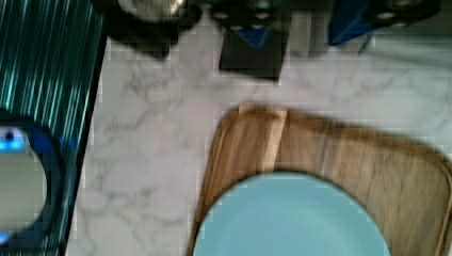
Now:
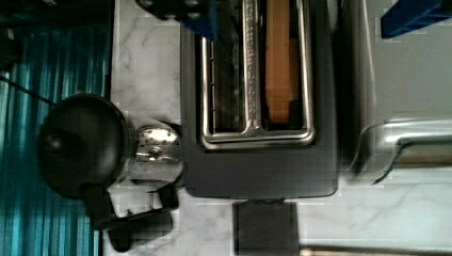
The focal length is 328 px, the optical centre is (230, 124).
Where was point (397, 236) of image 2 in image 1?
[373, 115]
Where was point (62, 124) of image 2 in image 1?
out of view
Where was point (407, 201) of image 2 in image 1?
[394, 86]
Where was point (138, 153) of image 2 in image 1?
out of view
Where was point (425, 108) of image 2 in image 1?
out of view
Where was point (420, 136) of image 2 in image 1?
out of view
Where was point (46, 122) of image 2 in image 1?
out of view
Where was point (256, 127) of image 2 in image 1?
out of view
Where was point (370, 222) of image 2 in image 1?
[352, 99]
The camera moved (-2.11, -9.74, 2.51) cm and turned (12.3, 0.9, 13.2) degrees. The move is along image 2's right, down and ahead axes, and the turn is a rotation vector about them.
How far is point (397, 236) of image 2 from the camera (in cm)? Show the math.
Same point in image 1: (373, 115)
Lens distortion: small
Without the rotation = (373, 115) rotated by (-12.3, -0.9, -13.2) degrees = (370, 153)
Disparity in y = 153 − 236 = -83 px
Pixels from centre = 153 − 124 = 29 px
Depth = (focal length × move down − pixels from centre × move ahead) / disparity = (328 × (-9.74) − 29 × 2.51) / (-83) = (-3194.72 − 72.79) / (-83) = -3267.51 / (-83) = 39.4 cm
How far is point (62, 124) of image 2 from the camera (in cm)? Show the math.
Same point in image 1: out of view, so can't triangulate
Estimated depth ≈ 30.2 cm
